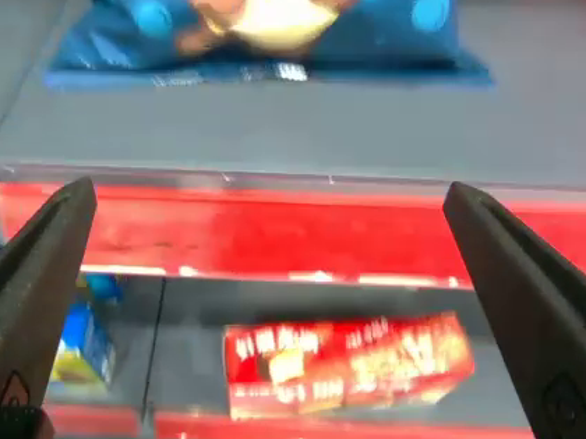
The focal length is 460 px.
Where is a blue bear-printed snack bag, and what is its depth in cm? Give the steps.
Location: (194, 20)
Edge pixels: (77, 22), (455, 22)
Size in pixels = 455 - 77 = 378 px
Actual size ≈ 16.5 cm
Distance = focal length * actual size / size in pixels = 460 * 16.5 / 378 = 20.1 cm
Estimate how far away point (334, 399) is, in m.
0.461
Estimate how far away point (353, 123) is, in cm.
20.4
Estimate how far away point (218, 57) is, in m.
0.220
